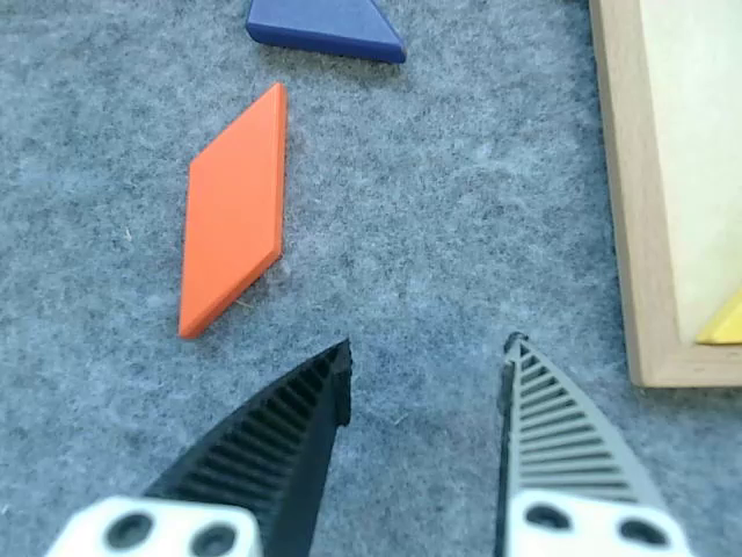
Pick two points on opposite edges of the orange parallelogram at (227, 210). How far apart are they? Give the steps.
Physical size ~ 2.7 cm
Opposite edges: (185, 208), (283, 213)
Size in the image = sqrt((283 - 185)**2 + (213 - 208)**2) = 98 px
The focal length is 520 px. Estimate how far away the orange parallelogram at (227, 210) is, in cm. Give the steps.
Depth = focal length * physical size / size in the image = 520 * 2.7 / 98 = 14.3 cm
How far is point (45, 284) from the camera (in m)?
0.152
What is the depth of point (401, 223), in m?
0.142
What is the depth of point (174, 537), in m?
0.069
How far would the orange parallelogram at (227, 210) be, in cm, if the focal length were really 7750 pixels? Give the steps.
Depth = focal length * physical size / size in the image = 7750 * 2.7 / 98 = 213.5 cm
